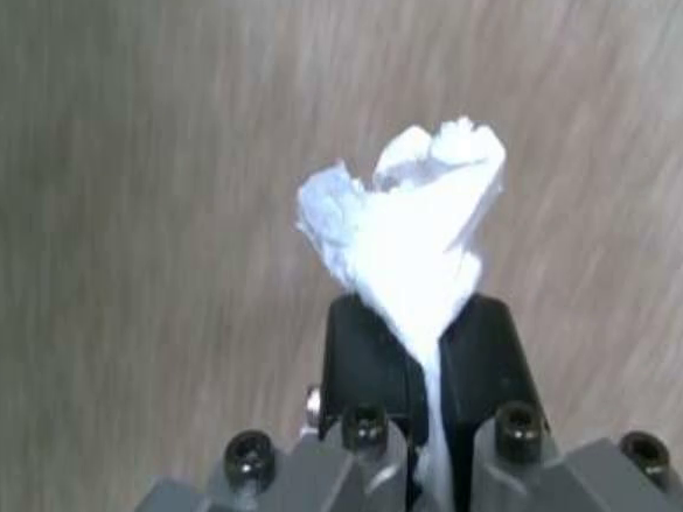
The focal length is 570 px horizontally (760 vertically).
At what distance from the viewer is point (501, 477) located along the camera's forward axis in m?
0.09

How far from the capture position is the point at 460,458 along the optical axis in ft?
0.33

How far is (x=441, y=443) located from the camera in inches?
4.00

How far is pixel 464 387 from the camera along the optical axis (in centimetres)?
10.1

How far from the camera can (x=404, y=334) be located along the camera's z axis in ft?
0.36

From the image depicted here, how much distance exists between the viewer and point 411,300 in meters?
0.11
